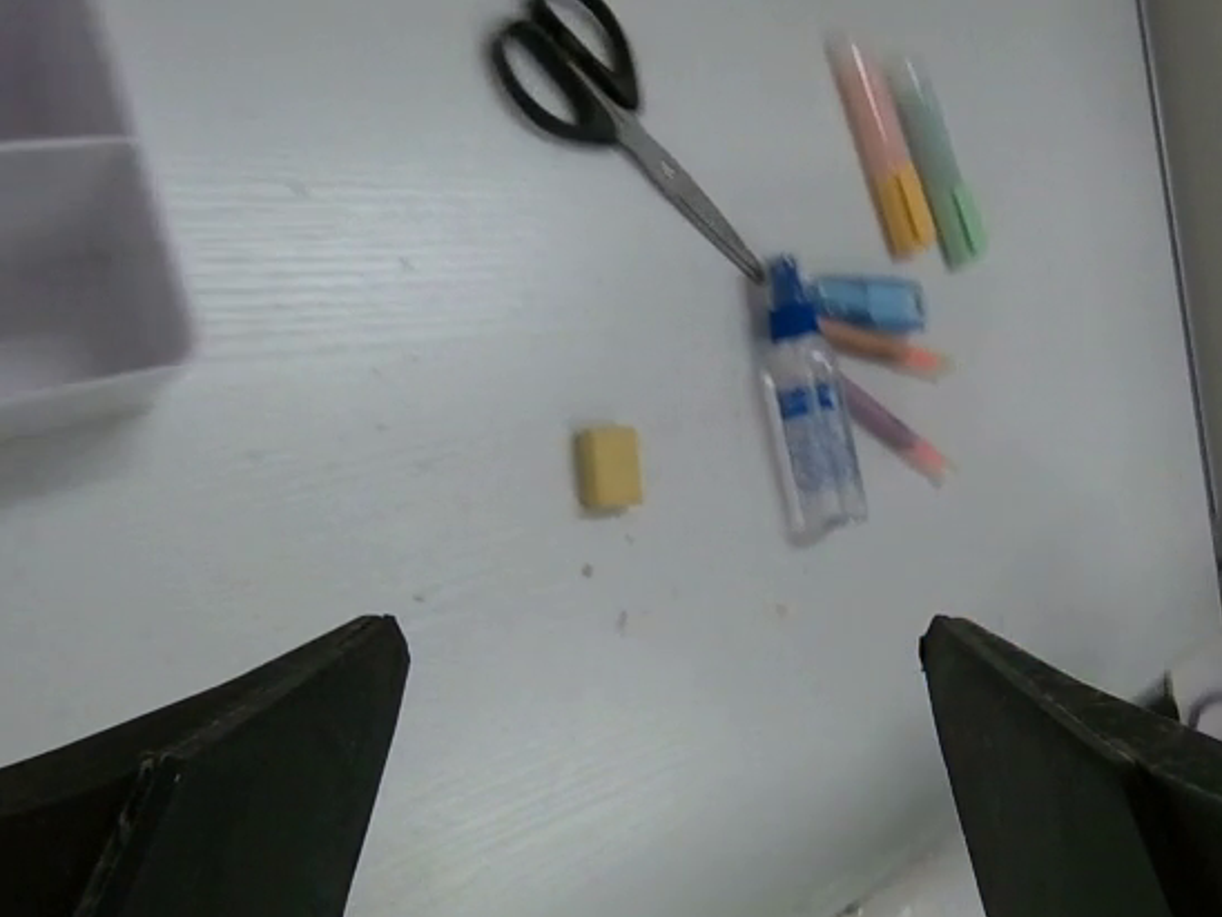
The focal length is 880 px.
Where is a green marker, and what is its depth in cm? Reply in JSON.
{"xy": [922, 114], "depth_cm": 48.2}
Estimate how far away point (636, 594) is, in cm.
37.4
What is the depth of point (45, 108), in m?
0.243
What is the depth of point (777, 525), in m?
0.423
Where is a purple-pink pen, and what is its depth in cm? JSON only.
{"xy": [866, 409], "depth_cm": 45.1}
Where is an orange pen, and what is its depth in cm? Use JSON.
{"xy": [893, 175], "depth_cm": 46.2}
